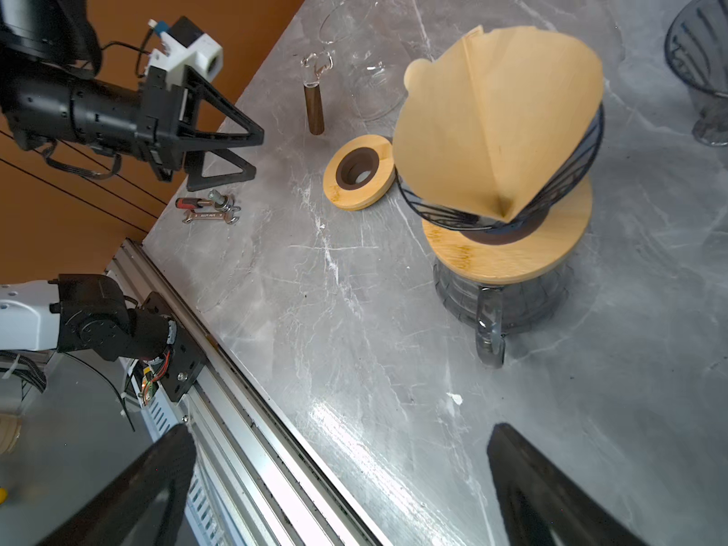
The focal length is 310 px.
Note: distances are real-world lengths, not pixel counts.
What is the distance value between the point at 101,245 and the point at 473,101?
2.474 ft

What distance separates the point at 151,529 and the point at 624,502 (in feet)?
0.91

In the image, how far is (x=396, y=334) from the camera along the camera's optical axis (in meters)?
0.32

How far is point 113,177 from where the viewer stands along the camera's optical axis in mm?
577

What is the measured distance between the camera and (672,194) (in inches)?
10.43

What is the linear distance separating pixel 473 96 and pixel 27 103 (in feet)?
1.12

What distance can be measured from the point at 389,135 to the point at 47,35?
0.34 metres

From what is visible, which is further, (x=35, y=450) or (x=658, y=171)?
(x=35, y=450)

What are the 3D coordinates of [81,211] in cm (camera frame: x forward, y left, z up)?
(56.2, 55.4, 11.2)

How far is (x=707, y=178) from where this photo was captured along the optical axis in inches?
10.20

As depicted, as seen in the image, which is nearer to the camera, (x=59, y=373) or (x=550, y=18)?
(x=550, y=18)

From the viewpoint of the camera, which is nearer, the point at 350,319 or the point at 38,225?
the point at 350,319

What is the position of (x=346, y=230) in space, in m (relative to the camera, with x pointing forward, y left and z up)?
(0.393, 0.024, 0.052)

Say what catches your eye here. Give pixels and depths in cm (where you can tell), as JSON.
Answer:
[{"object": "coffee filter", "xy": [500, 118], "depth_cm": 17.5}, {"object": "dripper", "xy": [434, 210], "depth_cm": 14.6}, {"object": "glass carafe", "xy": [513, 292]}, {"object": "table", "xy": [344, 331], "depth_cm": 34.3}]

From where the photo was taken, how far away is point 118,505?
63 mm

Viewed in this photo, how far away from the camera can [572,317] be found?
0.863 feet

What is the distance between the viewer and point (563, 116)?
13.5 centimetres

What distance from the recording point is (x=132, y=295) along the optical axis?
0.55 meters
